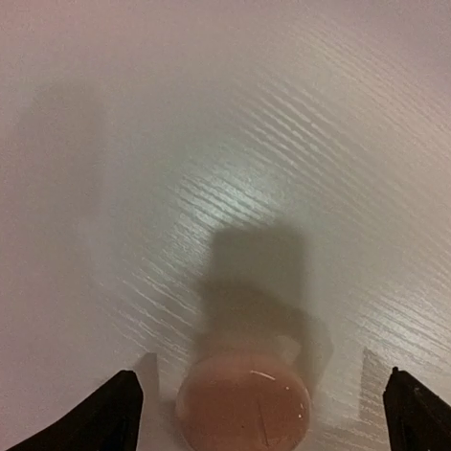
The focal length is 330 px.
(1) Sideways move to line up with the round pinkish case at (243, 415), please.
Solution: 0.6 cm to the left.
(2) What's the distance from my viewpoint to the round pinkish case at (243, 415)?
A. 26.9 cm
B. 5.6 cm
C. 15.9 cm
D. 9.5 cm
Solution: D
